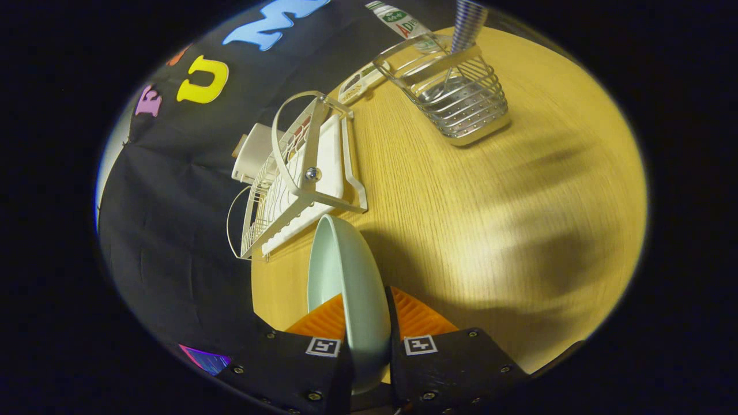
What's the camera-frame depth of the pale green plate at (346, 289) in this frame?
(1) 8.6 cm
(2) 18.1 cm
1
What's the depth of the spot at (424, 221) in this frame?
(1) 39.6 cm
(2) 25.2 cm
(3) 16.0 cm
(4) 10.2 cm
3
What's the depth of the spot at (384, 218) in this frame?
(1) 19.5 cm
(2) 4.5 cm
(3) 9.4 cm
1
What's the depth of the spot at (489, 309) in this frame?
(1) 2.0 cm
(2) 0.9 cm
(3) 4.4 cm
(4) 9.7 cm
4
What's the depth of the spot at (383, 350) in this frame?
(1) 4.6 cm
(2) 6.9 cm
2
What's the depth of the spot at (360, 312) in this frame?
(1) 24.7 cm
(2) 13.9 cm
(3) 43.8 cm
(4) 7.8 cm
4
